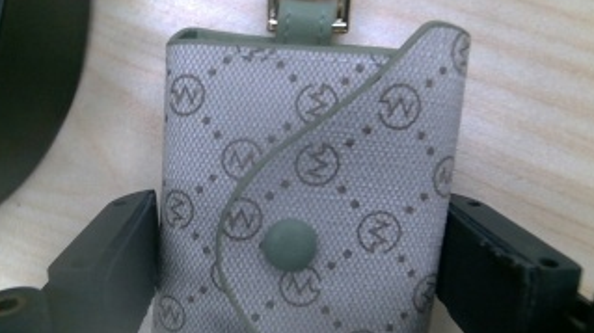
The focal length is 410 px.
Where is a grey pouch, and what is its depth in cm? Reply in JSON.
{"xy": [311, 127], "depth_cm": 7.5}
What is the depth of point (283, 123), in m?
0.08
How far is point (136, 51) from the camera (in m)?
0.10
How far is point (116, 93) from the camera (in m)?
0.10
